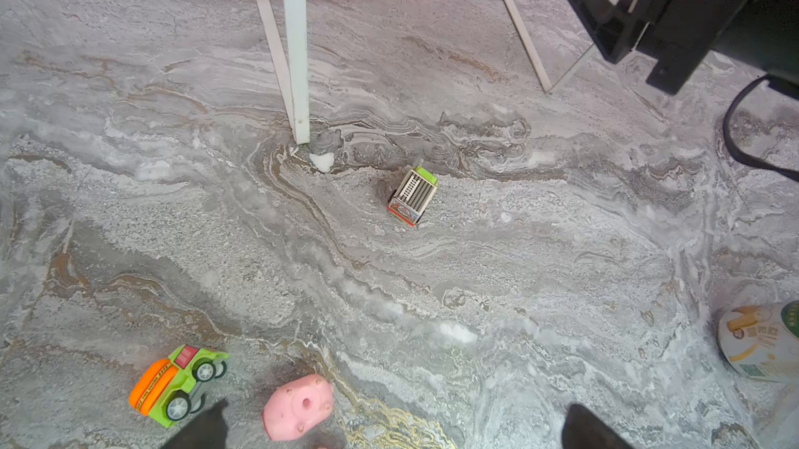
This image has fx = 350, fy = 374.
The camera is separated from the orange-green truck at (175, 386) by 21 cm.
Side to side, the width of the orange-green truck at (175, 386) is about 4 cm.
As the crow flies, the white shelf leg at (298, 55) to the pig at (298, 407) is 21 cm.
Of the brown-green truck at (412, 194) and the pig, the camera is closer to the pig.
